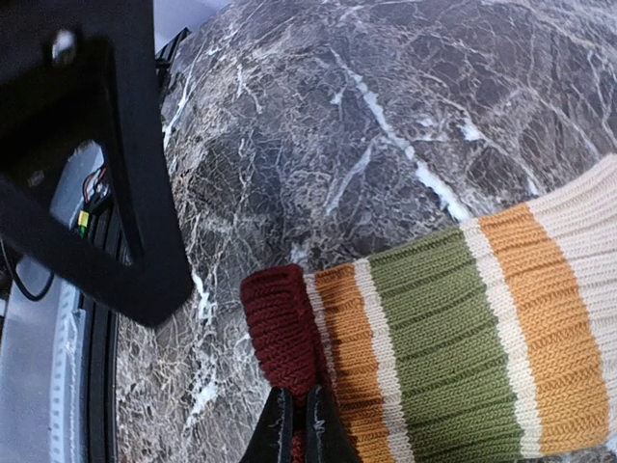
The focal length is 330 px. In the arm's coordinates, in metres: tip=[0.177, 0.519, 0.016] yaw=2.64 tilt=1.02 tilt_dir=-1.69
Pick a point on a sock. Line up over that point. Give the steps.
Sock: at (468, 346)
Where the gripper would land: (300, 399)
Offset right in the image ≈ 0.051 m
Offset up in the image ≈ 0.012 m
Image right, in the arm's axes = (cos(yaw), sin(yaw)) = (cos(2.64), sin(2.64)) = (-0.877, 0.481)
Image up, in the arm's axes = (-sin(yaw), cos(yaw)) = (-0.481, -0.877)
Move = offset right × image right + offset up × image up = 0.051 × (-0.877, 0.481) + 0.012 × (-0.481, -0.877) = (-0.050, 0.014) m
Goal = tip + move = (0.177, 0.519) + (-0.050, 0.014) = (0.127, 0.533) m
Length of the move = √((-0.050)² + 0.014²) = 0.052 m
Lined up before the move (within 0.02 m)? 0.052 ≥ 0.02, so no
